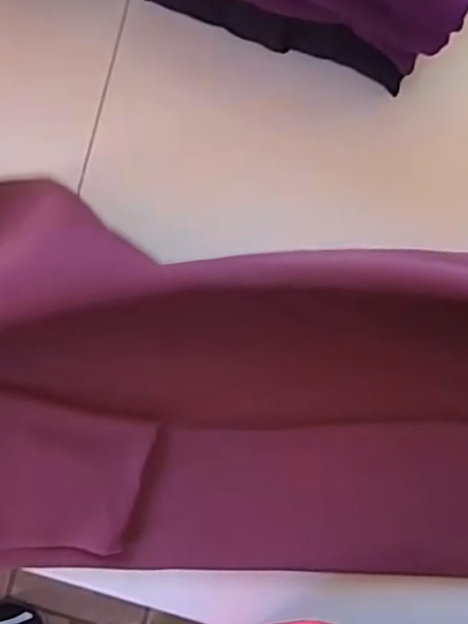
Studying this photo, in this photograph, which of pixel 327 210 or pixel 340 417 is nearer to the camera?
pixel 340 417

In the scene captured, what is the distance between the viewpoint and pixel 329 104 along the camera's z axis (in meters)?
0.590

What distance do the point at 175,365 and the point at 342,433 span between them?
0.150 metres

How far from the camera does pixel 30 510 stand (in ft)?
1.636

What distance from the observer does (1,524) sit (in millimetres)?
498

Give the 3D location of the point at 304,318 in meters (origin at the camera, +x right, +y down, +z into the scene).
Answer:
(0.057, 0.007, 0.488)

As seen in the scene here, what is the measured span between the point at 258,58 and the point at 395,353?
1.054 ft

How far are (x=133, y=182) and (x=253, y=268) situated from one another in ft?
0.695

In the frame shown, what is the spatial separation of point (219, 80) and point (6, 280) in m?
0.296

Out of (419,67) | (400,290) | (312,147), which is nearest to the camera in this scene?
(400,290)

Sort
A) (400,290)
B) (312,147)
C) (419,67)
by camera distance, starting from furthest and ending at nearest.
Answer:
(312,147) → (419,67) → (400,290)

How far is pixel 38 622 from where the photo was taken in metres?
1.199

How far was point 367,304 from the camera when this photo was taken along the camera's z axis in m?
0.474

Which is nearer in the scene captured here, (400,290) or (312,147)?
(400,290)

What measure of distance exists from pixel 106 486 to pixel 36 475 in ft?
0.209

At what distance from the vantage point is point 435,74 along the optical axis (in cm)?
53.4

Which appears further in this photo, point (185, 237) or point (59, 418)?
point (185, 237)

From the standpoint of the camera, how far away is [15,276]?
46.9cm

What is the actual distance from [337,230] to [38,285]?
0.304m

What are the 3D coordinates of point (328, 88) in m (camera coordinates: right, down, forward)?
(0.089, -0.211, 0.586)

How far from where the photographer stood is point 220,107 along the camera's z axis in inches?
24.14

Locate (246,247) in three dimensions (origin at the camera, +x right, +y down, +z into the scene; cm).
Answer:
(1.2, -6.7, 64.4)

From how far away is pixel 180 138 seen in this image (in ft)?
2.044
